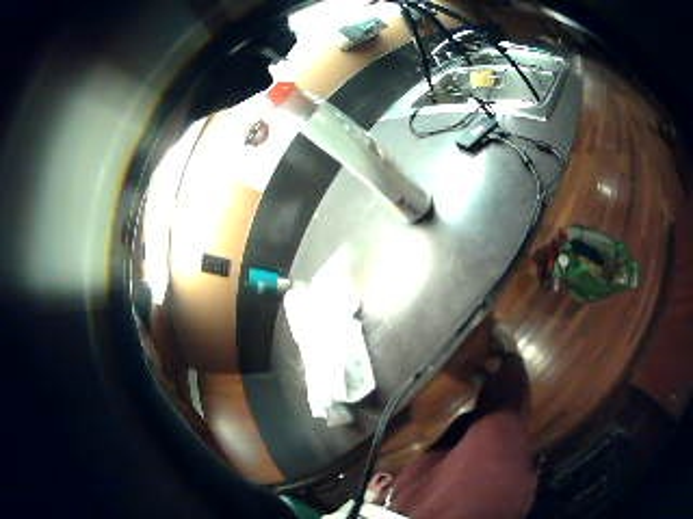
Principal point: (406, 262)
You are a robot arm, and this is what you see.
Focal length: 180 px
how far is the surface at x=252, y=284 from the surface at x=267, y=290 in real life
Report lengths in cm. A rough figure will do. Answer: 6 centimetres
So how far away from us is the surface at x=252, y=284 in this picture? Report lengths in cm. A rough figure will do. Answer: 47 centimetres
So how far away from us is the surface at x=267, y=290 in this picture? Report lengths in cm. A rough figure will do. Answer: 51 centimetres
